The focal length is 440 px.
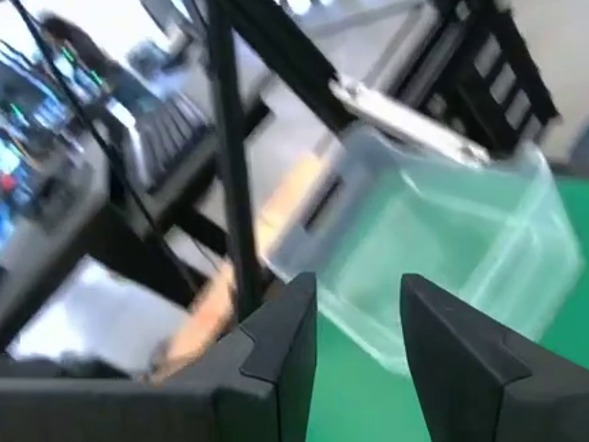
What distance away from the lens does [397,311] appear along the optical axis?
341 millimetres

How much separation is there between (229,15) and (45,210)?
2.082 ft

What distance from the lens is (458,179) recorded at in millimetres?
367

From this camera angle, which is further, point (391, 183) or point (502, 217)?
point (391, 183)

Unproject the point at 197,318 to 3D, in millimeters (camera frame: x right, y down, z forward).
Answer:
(-115, 116, 532)

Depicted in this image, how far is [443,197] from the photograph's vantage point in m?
0.378

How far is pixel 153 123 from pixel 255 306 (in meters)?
0.685

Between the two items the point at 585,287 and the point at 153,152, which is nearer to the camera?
the point at 585,287

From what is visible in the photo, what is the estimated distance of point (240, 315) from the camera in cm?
39.3

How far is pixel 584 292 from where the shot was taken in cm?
24.9

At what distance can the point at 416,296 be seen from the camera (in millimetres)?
90

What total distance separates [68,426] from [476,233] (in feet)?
1.093

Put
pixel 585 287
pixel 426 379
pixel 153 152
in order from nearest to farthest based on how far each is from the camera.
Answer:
pixel 426 379
pixel 585 287
pixel 153 152

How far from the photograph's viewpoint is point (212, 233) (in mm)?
730

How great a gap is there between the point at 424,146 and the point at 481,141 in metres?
0.157

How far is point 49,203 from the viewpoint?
83.7 cm

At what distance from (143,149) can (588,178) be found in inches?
30.48

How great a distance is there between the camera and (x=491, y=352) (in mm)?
64

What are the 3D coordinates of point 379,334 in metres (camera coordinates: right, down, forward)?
(0.066, 0.088, 0.336)

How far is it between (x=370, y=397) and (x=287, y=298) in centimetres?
25.8

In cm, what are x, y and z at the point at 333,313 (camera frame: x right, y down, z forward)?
(3.4, 7.9, 38.0)

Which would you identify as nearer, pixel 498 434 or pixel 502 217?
pixel 498 434

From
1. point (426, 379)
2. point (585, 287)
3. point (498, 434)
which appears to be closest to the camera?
point (498, 434)
